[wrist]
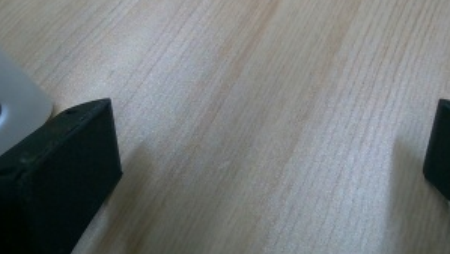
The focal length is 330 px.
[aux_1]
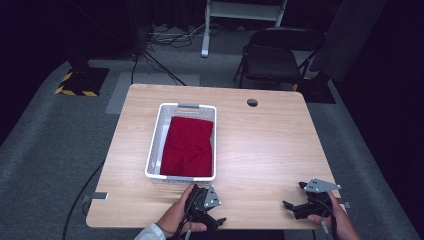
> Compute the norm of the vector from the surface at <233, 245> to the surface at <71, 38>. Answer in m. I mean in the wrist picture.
0.092
